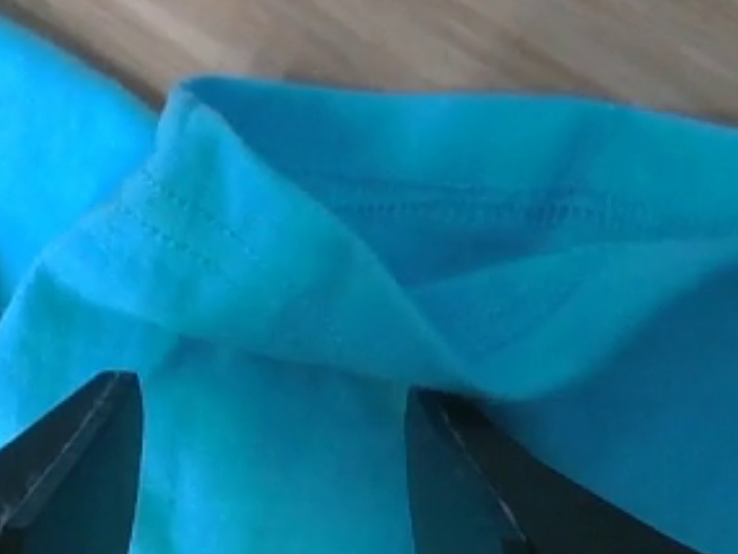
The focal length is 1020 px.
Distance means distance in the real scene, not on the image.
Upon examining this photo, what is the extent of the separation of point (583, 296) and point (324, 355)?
0.123ft

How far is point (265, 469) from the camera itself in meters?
0.16

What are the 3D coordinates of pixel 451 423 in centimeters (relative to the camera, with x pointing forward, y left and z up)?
(12.1, -1.0, -1.7)

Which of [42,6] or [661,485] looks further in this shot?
[42,6]

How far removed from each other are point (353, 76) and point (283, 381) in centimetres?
4.8

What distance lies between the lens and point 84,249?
15.2cm

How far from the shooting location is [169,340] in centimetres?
15.7

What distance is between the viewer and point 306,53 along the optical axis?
0.522 ft

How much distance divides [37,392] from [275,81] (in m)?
0.06

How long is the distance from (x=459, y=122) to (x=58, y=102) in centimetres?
7.2

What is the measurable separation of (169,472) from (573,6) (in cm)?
9.4

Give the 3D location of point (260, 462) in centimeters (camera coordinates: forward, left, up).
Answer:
(15.9, 1.7, -2.9)

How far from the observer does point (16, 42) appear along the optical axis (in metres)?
0.17

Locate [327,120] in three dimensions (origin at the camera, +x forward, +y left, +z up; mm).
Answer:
(151, 6, 23)

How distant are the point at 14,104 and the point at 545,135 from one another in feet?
0.30

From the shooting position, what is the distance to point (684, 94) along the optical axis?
14.1cm

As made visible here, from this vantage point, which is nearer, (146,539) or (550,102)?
(550,102)

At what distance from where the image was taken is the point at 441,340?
0.14 m

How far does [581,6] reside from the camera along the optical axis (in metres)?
0.14

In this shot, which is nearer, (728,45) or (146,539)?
(728,45)

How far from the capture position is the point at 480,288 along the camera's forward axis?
0.14m
